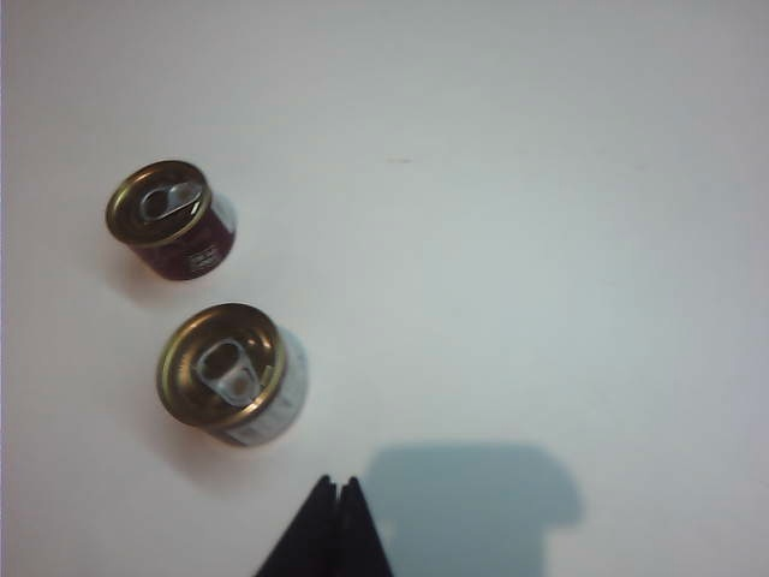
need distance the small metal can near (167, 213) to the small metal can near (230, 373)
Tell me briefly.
roughly 10 cm
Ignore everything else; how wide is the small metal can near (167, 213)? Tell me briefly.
It measures about 7 cm.
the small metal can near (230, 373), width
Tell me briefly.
I'd put it at 6 cm.
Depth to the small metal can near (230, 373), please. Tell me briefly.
23 cm from the camera.
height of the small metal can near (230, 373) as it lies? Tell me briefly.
I'd say 4 cm.
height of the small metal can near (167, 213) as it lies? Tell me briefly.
It stands 4 cm high.
